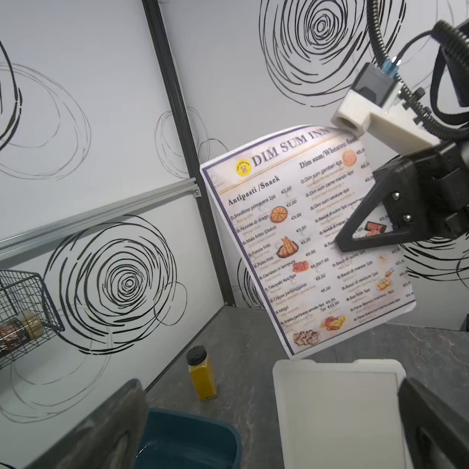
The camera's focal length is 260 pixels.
- In the eye-in-hand camera, how far vertically is the holder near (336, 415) from the gripper's approach line? Round it. Write numbers in words.
- Twenty-seven centimetres down.
- Which direction and how far sideways to align the fingertips with the holder? Round it. Write numbers in words.
- Nine centimetres right.
- How far away is the menu from the hand's fingertips? Round it. Write numbers in words.
- Sixteen centimetres.
- If we only count the gripper's forward direction, how far is the holder from the fingertips? Round it. Write numbers in words.
- Fifteen centimetres.
